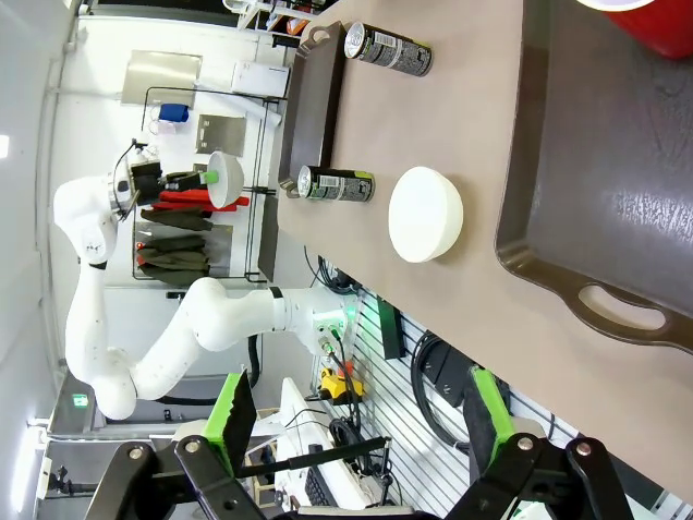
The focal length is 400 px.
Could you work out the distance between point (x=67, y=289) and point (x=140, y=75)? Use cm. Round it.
230
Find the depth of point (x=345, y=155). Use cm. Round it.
73
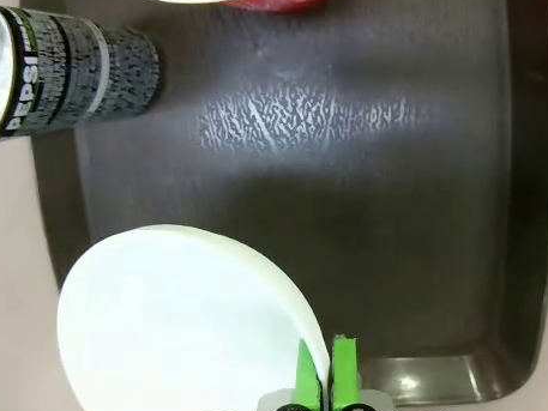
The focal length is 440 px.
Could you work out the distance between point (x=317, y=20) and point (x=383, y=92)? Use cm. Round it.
5
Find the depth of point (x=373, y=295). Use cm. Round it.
25
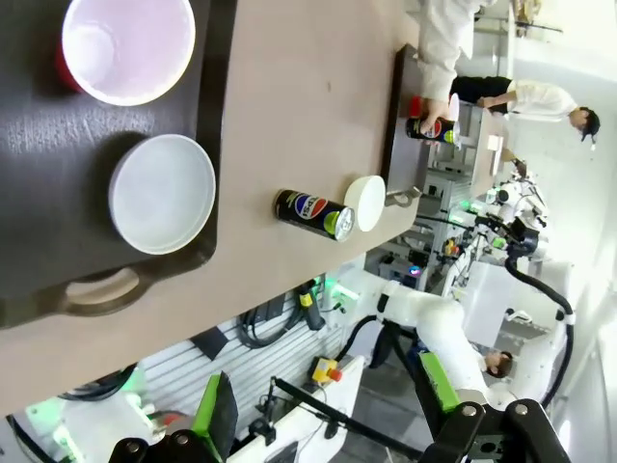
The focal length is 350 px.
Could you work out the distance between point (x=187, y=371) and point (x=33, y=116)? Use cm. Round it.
53
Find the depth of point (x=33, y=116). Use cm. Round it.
20
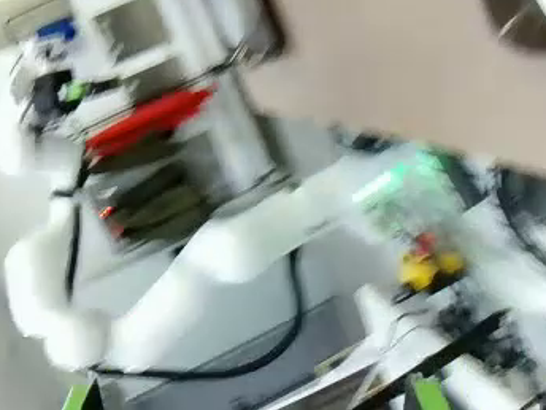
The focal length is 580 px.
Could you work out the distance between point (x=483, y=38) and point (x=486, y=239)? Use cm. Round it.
46
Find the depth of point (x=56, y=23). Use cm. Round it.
364
